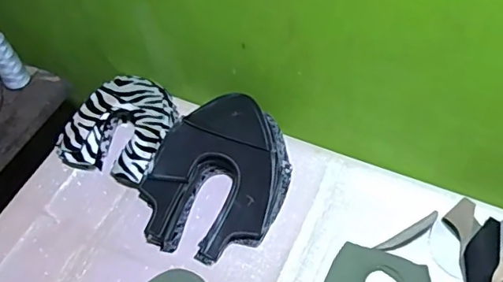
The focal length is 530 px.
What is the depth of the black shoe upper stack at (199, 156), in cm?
77.0
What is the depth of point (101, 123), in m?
0.807
